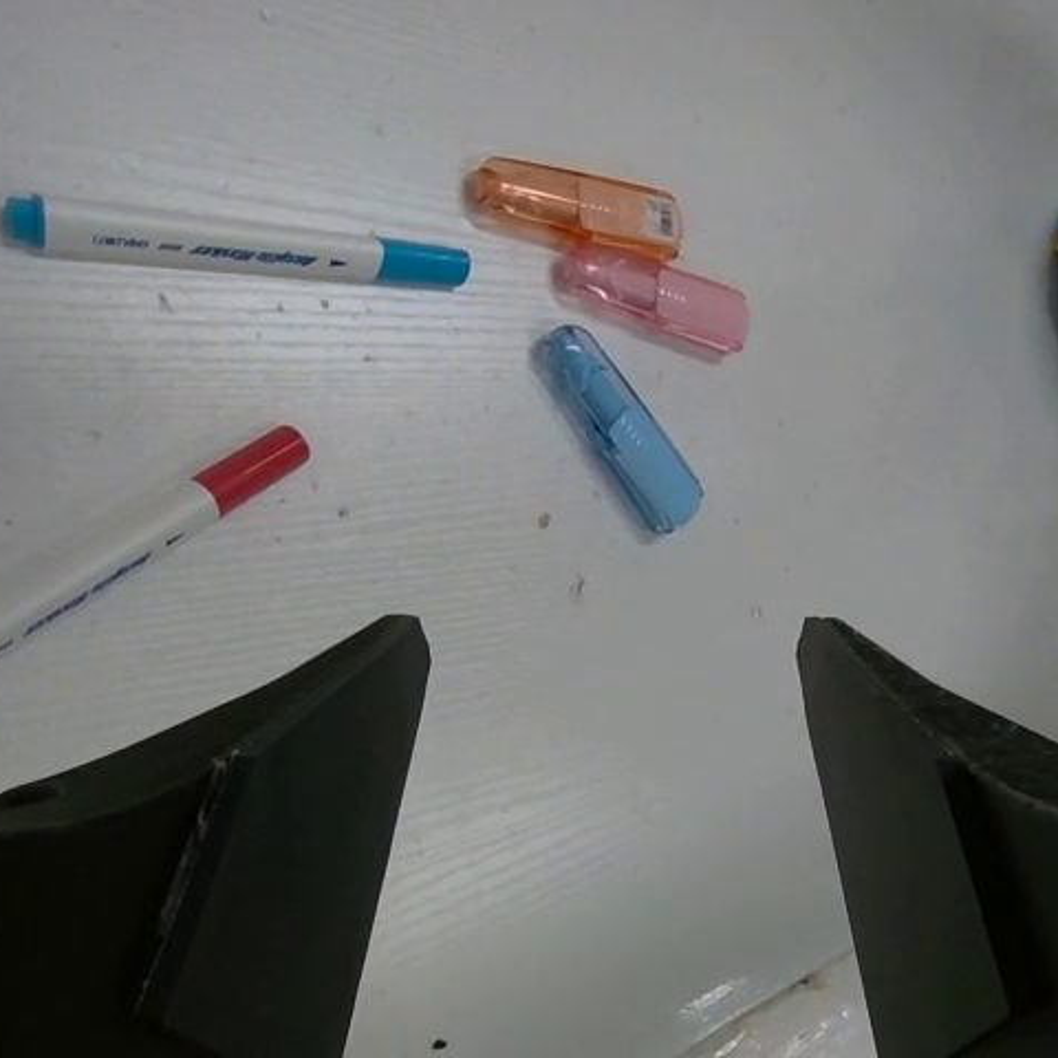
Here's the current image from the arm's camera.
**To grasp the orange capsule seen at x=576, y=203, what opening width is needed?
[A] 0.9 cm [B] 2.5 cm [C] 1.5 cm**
B

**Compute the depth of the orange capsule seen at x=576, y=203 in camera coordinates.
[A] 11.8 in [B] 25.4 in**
A

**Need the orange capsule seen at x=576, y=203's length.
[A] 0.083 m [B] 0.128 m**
A

